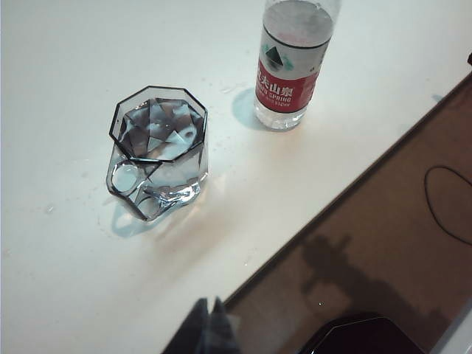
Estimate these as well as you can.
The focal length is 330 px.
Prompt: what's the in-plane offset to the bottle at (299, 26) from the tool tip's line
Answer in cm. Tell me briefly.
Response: Correction is 5.6 cm right and 5.3 cm up.

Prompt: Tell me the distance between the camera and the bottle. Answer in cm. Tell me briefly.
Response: 29.0 cm from the camera.

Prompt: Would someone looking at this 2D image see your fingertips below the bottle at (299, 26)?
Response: Yes.

